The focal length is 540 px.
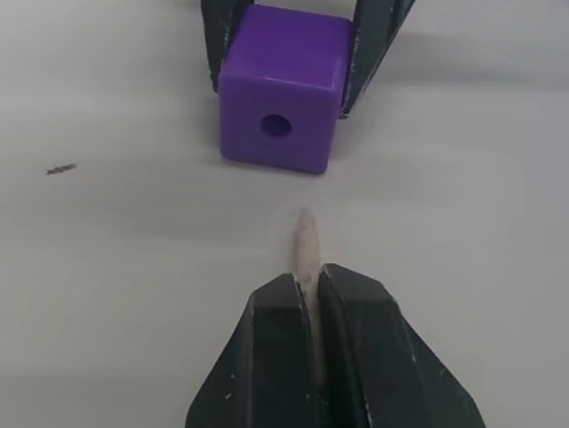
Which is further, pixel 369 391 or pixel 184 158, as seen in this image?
pixel 184 158

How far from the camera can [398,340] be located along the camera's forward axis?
70 millimetres

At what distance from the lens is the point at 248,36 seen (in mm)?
136

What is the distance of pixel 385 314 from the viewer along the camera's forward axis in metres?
0.074

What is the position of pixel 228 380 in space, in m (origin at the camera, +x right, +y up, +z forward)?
(-0.007, -0.021, 0.067)

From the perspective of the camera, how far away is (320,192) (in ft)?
0.452

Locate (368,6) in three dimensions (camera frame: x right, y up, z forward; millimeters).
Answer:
(20, 50, 134)

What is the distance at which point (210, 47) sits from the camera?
14.0cm

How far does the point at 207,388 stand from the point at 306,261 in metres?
0.050

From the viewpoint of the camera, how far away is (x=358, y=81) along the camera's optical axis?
0.447 feet

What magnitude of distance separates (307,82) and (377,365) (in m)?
0.077

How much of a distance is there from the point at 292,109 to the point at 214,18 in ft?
0.112

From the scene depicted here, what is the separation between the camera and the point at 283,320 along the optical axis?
7.3cm

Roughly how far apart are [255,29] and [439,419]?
10.6 cm

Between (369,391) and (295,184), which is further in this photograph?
(295,184)

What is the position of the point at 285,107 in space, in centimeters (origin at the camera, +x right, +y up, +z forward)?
(0.0, 2.5, 12.8)

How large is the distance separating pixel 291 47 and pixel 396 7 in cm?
2.7

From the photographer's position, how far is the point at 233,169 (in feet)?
0.466

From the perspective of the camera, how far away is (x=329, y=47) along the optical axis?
0.135m

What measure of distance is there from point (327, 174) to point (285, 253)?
0.029 meters
